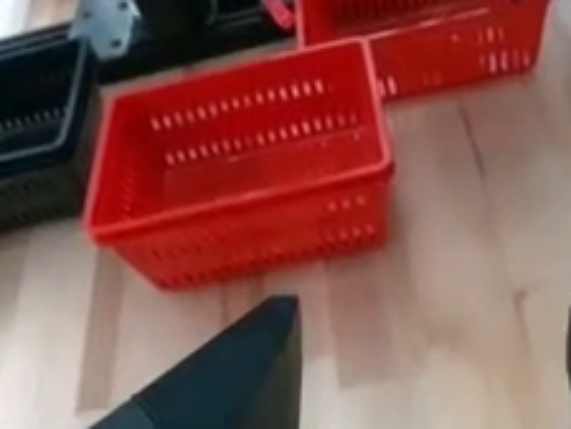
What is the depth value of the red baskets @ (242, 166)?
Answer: That's 49.5 cm.
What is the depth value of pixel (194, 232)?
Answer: That's 39.9 cm.
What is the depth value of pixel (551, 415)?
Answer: That's 33.4 cm.
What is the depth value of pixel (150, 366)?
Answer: That's 41.4 cm.
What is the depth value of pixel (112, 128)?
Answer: That's 46.6 cm.
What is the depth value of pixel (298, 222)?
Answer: That's 40.0 cm.
